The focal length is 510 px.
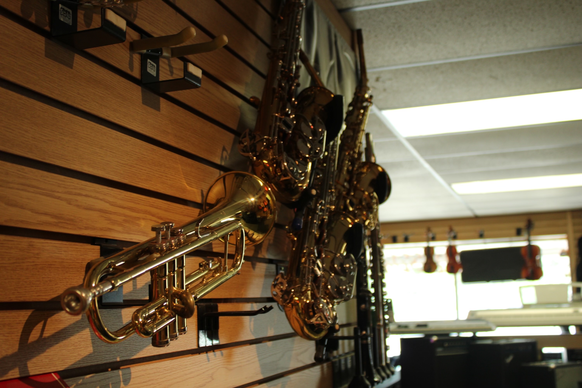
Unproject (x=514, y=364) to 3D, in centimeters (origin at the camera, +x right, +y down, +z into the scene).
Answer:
(158, 121, 362)

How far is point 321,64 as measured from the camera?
7.93 feet

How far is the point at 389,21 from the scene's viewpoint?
2783 millimetres

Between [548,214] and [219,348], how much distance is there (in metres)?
8.54

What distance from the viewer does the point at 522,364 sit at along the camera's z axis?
139 inches

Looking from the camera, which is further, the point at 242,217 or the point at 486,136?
the point at 486,136

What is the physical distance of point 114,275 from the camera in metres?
0.80

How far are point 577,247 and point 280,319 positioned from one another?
799cm

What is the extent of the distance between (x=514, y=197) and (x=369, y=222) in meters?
5.79

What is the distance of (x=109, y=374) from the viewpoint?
102 cm

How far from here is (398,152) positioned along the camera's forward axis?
512cm

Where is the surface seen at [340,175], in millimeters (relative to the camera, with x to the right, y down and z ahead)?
(216, -80, 2209)

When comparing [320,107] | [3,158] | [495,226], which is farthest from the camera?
[495,226]

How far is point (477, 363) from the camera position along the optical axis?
3438mm

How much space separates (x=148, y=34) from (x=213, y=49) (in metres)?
0.24

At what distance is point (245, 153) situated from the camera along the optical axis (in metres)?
1.52

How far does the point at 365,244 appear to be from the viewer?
94.3 inches

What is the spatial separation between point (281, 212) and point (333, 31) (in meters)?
1.11

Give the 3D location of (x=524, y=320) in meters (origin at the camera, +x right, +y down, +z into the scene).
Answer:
(2.20, 1.19, 4.80)

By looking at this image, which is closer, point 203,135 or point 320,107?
point 203,135

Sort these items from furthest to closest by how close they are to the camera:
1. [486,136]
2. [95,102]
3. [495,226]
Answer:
[495,226], [486,136], [95,102]

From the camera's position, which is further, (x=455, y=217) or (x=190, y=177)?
(x=455, y=217)

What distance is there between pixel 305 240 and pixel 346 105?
134cm
